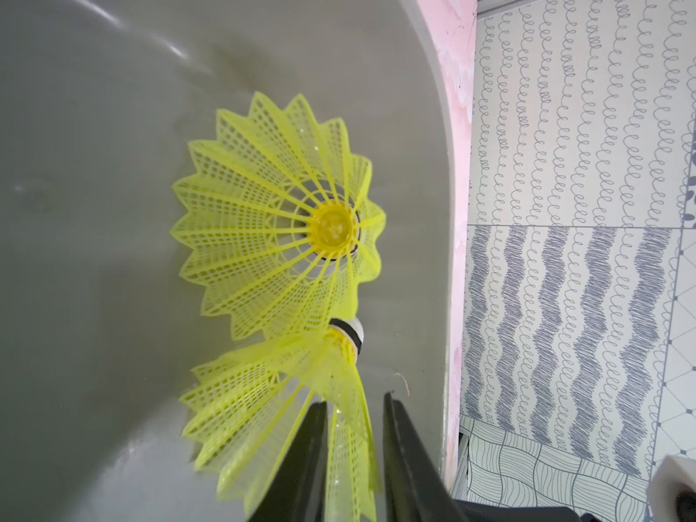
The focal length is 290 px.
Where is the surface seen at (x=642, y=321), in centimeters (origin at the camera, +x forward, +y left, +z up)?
(40.7, -42.0, -8.0)

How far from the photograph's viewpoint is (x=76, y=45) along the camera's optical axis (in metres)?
0.067

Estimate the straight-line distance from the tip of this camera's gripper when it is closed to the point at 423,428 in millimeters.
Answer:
78

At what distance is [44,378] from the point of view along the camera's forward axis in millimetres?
70

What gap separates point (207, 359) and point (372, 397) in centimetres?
9.9

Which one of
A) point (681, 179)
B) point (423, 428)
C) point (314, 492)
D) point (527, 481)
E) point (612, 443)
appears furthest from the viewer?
point (527, 481)

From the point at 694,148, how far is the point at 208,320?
573mm

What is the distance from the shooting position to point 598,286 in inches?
16.93

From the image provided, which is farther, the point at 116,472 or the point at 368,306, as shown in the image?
the point at 368,306

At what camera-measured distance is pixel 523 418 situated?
1.692 ft

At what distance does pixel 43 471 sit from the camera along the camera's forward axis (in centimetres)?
7.1

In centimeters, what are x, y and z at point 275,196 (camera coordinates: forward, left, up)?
(10.7, 2.6, 2.2)

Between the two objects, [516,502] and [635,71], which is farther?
[516,502]

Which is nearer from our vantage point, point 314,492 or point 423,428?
point 314,492

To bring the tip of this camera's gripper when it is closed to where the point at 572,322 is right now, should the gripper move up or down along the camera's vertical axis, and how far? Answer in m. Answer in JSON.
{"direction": "down", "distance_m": 0.043}

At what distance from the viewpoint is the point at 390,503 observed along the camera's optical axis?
3.09 inches

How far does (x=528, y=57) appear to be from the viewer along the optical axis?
1.447 ft

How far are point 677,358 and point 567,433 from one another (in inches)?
7.49

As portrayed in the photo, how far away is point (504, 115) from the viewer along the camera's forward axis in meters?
0.469

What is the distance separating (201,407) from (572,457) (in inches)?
24.52

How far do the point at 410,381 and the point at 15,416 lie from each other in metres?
0.140

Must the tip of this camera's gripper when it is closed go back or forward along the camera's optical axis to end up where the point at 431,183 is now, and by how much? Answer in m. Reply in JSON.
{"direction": "forward", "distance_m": 0.033}

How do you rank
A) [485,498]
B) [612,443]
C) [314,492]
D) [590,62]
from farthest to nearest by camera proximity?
[485,498], [612,443], [590,62], [314,492]

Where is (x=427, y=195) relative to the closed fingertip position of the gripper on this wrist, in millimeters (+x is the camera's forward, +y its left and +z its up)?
(36, -34, 77)

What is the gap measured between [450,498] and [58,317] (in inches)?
3.76

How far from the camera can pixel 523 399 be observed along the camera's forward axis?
1.678 ft

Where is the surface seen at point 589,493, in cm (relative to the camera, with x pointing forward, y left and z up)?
(47.4, -39.4, -35.5)
